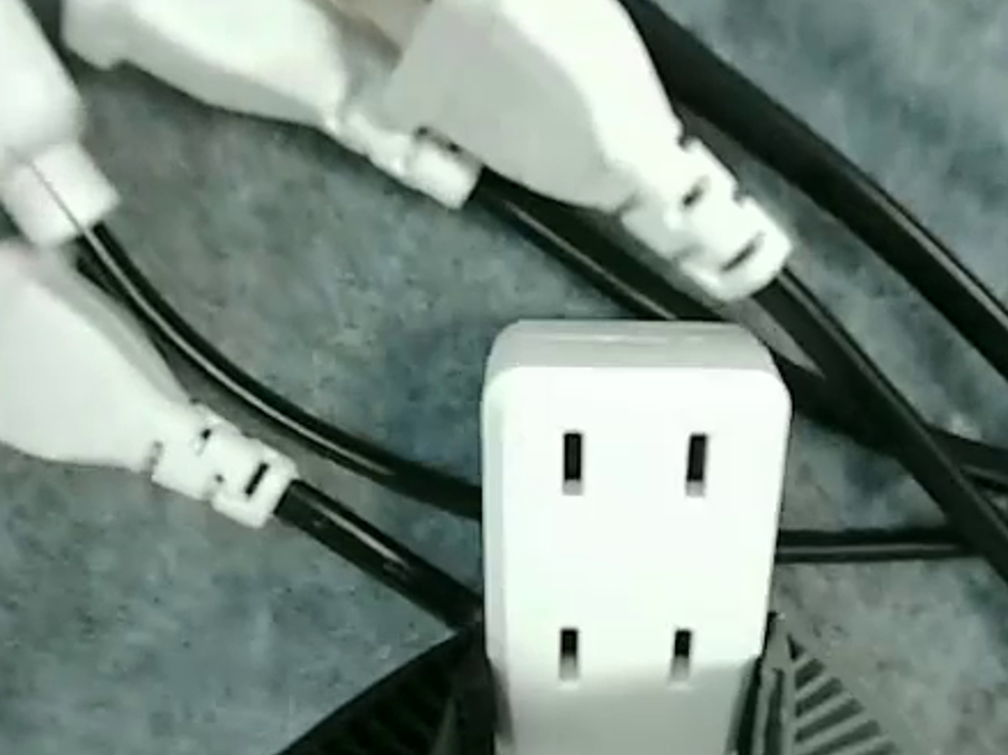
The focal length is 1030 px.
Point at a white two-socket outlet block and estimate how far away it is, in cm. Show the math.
Pixel: (634, 437)
Edges: (485, 557), (772, 557)
Size in pixels = 772 - 485 = 287 px
Real size: about 2.9 cm
Depth = focal length * real size / size in pixels = 1030 * 2.9 / 287 = 10.4 cm
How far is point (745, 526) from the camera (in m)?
0.103
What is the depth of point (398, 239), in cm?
10.8
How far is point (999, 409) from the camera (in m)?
0.113
